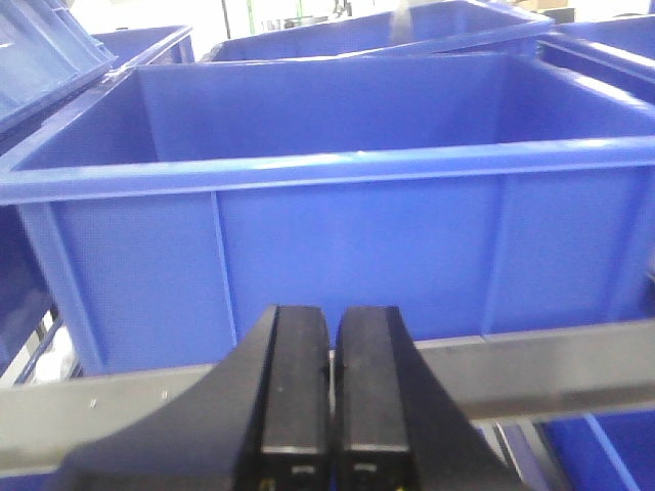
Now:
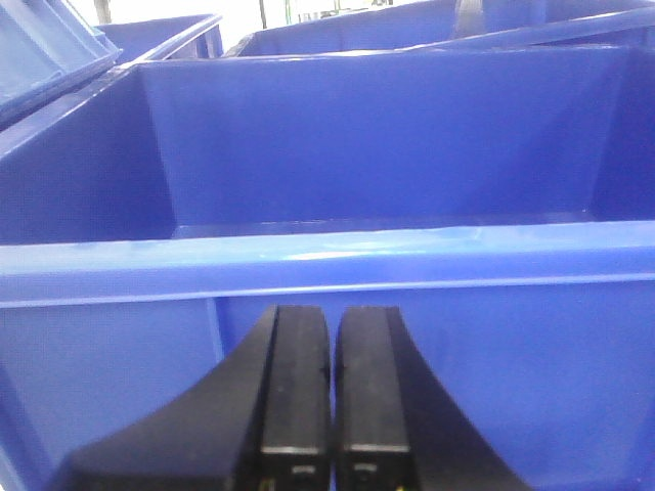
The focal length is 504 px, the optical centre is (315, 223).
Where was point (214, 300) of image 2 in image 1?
[221, 192]
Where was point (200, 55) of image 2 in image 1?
[174, 60]
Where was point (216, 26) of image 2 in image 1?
[188, 35]
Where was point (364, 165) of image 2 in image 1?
[316, 145]
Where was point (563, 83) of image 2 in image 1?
[462, 80]
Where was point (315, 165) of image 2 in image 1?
[277, 146]
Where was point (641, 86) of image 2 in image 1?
[515, 81]
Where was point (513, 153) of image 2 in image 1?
[429, 135]
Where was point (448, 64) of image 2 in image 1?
[376, 67]
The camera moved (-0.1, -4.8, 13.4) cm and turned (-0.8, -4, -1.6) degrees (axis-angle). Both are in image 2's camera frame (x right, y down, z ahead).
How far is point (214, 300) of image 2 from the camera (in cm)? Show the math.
In image 1: (221, 192)
Lens distortion: small
Corrected for the turn = (221, 192) rotated by (0.8, 4, 1.6) degrees = (258, 183)
Disparity in y = 183 - 300 = -117 px
Pixels from centre = 183 - 223 = -40 px
Depth = (focal length * move down - pixels from centre * move ahead) / disparity = (504 * (-4.8) - (-40) * 13.4) / (-117) = (-2419.2 - (-536)) / (-117) = -1883.2 / (-117) = 16.1 cm
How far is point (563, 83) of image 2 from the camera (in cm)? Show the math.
In image 1: (462, 80)
Lens distortion: small
Corrected for the turn = (462, 80) rotated by (0.8, 4, 1.6) degrees = (506, 74)
Disparity in x = 506 - 563 = -57 px
Pixels from centre = 506 - 315 = 191 px
Depth = (focal length * move right - pixels from centre * move ahead) / disparity = (504 * (-0.1) - 191 * 13.4) / (-57) = (-50.4 - 2559.4) / (-57) = -2609.8 / (-57) = 45.8 cm
